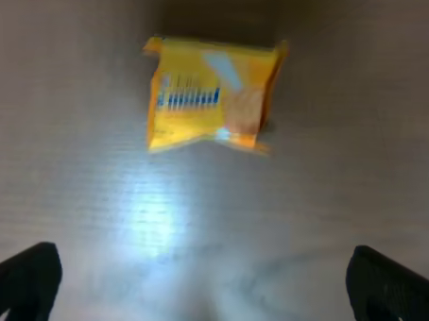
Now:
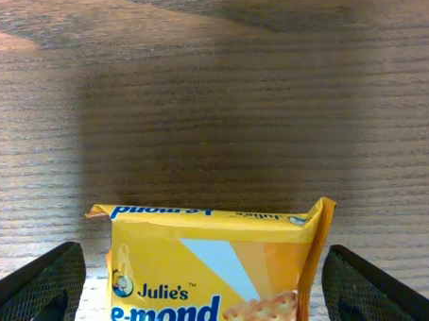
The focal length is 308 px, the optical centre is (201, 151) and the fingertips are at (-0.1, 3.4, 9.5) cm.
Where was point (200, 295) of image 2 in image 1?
[209, 85]
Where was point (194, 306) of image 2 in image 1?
[205, 91]
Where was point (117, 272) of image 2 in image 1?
[164, 71]
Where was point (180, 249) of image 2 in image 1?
[200, 60]
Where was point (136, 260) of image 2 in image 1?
[175, 64]
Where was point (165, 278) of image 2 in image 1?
[190, 75]
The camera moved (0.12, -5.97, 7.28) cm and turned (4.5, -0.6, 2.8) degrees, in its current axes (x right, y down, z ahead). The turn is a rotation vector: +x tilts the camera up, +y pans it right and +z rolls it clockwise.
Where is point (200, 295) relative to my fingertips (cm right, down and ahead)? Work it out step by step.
In image 1: (209, 85)
Lens distortion: small
With the camera's turn undone = (209, 85) rotated by (-4.5, 0.6, -2.8) degrees = (209, 110)
Disparity in y = 110 - 295 = -185 px
Pixels from centre = 110 - 151 = -41 px
Depth = (focal length × move down - pixels from centre × move ahead) / disparity = (308 × (-5.97) - (-41) × 7.28) / (-185) = (-1838.76 - (-298.48)) / (-185) = -1540.28 / (-185) = 8.3 cm
Right of the camera = (x - centre x) × depth / focal length = (200 - 201) × 8.3 / 308 = 0.0 cm
Down from the camera = (y - centre y) × depth / focal length = (295 - 151) × 8.3 / 308 = 3.9 cm
From the fingertips = (right, down, depth) - fingertips = (0.0, 3.9, 8.3) - (-0.1, 3.4, 9.5) = (0.1, 0.5, -1.2) cm
Between the fingers? yes
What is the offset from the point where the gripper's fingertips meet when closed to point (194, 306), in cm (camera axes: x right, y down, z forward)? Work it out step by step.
In image 1: (205, 91)
Lens distortion: small
With the camera's turn undone = (205, 91) rotated by (-4.5, 0.6, -2.8) degrees = (206, 116)
Disparity in y = 116 - 306 = -190 px
Pixels from centre = 116 - 151 = -35 px
Depth = (focal length × move down - pixels from centre × move ahead) / disparity = (308 × (-5.97) - (-35) × 7.28) / (-190) = (-1838.76 - (-254.8)) / (-190) = -1583.96 / (-190) = 8.3 cm
Right of the camera = (x - centre x) × depth / focal length = (194 - 201) × 8.3 / 308 = -0.2 cm
Down from the camera = (y - centre y) × depth / focal length = (306 - 151) × 8.3 / 308 = 4.2 cm
From the fingertips = (right, down, depth) - fingertips = (-0.2, 4.2, 8.3) - (-0.1, 3.4, 9.5) = (-0.1, 0.8, -1.2) cm
Between the fingers? yes
